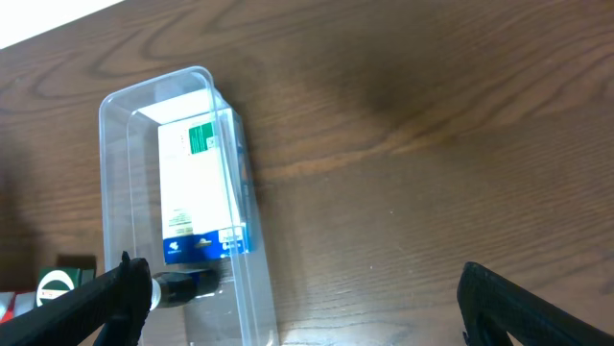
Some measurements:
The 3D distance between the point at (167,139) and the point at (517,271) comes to 40.4 centimetres.
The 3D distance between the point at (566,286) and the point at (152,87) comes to 45.7 centimetres.
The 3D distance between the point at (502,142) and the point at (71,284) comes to 52.8 centimetres.
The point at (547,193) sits 30.9 centimetres from the camera.
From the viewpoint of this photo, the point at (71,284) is 38.1 centimetres away.
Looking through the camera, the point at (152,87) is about 33.0 centimetres away.
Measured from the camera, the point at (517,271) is 30.2 centimetres away.
